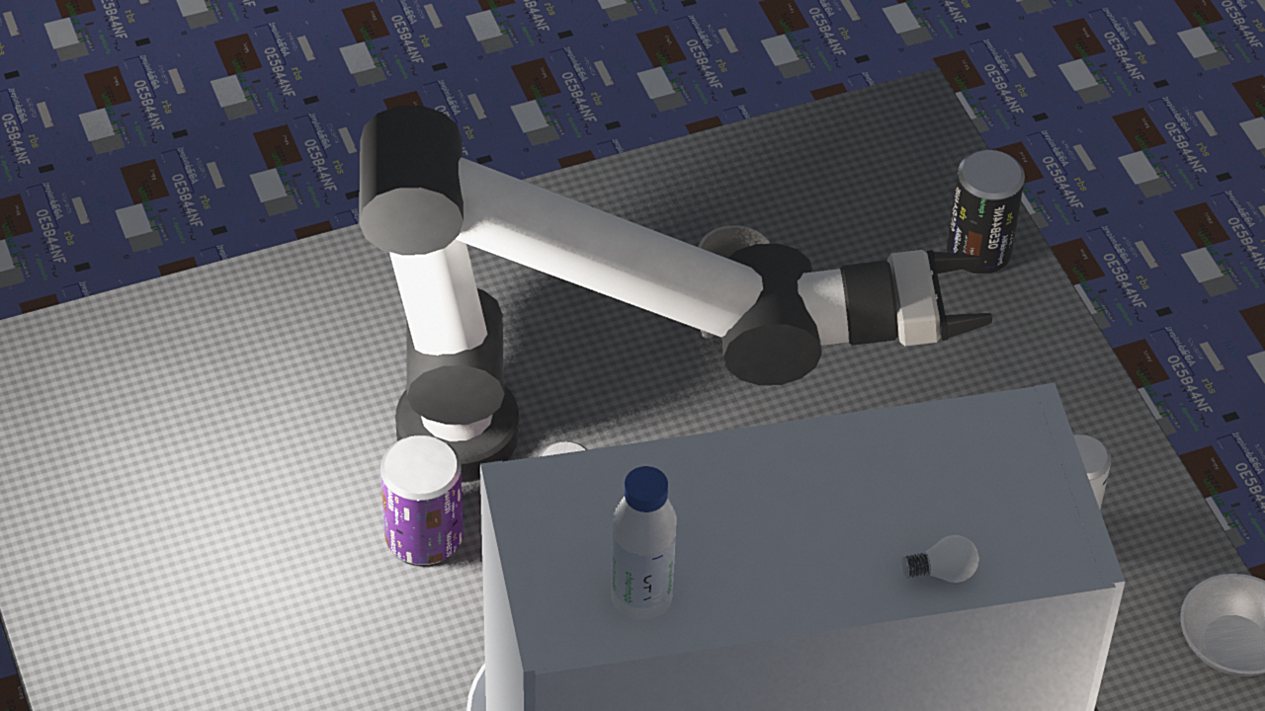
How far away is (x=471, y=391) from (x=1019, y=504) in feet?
2.476

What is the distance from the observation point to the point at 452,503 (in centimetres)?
295.9

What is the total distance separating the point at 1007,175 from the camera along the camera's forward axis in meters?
3.179

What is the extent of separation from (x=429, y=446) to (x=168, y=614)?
0.287 meters

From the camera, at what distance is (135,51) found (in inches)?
176.13

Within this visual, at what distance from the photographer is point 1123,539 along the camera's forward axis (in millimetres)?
3052

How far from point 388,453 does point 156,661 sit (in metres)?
0.283

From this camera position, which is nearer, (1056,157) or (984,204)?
(984,204)

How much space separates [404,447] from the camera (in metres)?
2.964

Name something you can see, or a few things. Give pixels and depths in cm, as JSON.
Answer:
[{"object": "bottle", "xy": [643, 546], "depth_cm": 222.9}, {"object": "can", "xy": [986, 209], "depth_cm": 317.6}]

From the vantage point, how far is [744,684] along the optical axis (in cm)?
233.0

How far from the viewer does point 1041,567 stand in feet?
7.663

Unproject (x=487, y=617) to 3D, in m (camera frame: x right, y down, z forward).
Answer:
(-0.113, 0.204, 2.504)

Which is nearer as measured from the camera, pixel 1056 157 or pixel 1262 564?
pixel 1262 564

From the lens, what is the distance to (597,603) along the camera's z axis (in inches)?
90.82

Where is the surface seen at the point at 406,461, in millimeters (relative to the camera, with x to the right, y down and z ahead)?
(-207, 97, 2954)

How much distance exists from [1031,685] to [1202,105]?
2.185 meters

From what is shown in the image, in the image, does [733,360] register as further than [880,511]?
Yes
